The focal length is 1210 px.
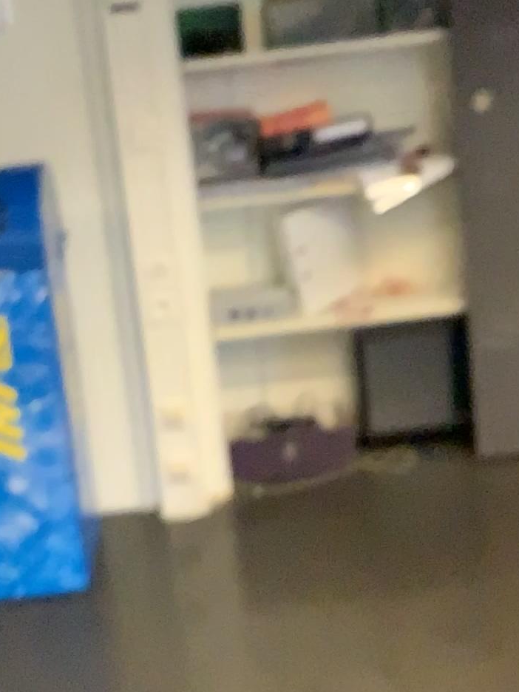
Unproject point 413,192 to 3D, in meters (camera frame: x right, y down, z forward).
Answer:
(0.46, -0.46, 3.61)

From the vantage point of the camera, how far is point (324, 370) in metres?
3.77

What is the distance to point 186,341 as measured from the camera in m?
3.38

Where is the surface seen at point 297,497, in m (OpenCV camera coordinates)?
(0.11, 0.44, 3.55)

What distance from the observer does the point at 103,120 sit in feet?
10.4

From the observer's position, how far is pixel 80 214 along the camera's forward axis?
10.8 ft

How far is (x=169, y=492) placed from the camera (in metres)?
3.50

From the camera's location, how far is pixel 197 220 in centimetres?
355

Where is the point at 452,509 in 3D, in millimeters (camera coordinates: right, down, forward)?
(529, 444, 3387)

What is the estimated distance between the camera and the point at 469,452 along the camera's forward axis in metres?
3.74

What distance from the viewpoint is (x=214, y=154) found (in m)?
3.43

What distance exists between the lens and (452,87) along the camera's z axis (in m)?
3.34
